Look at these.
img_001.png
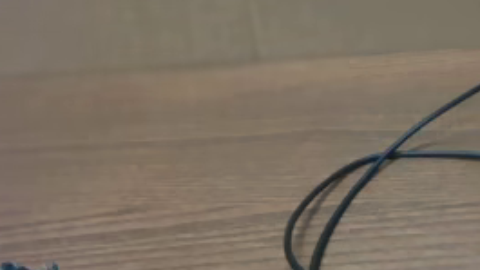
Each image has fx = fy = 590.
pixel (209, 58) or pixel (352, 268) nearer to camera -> Pixel (352, 268) is closer.
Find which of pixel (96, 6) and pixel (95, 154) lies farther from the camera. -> The more distant is pixel (96, 6).
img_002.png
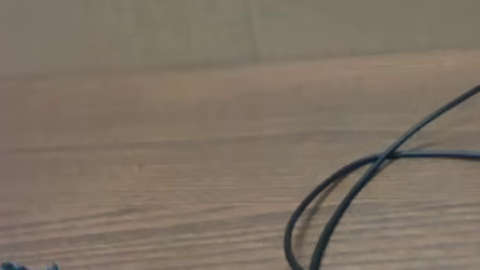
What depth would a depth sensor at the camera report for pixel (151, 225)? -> That's 43.6 cm.
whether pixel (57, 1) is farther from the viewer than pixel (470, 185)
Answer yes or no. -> Yes
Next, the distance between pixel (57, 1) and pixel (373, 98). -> About 37.4 cm, straight-line.
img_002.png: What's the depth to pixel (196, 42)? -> Estimated at 66.4 cm.
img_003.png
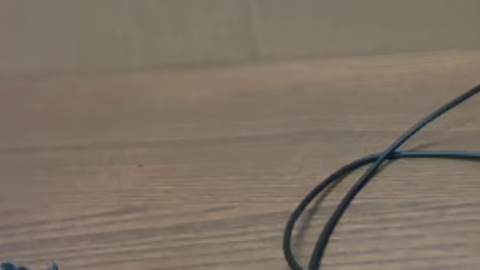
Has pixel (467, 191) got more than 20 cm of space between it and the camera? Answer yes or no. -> Yes
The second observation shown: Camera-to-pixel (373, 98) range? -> Maybe 53.2 cm.
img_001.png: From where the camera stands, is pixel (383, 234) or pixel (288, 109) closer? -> It looks like pixel (383, 234) is nearer.
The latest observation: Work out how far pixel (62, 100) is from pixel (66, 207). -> My estimate is 21.2 cm.
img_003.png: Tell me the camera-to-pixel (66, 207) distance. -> Looks like 47.9 cm.
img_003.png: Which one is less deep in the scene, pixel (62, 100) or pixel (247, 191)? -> Pixel (247, 191) is nearer the lens.
